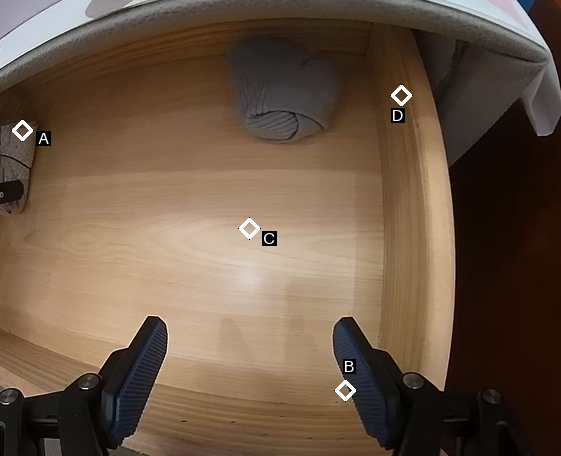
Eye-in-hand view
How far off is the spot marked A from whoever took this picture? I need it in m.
about 0.200 m
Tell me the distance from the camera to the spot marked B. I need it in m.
about 0.164 m
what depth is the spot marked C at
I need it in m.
about 0.193 m
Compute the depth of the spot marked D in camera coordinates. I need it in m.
about 0.143 m
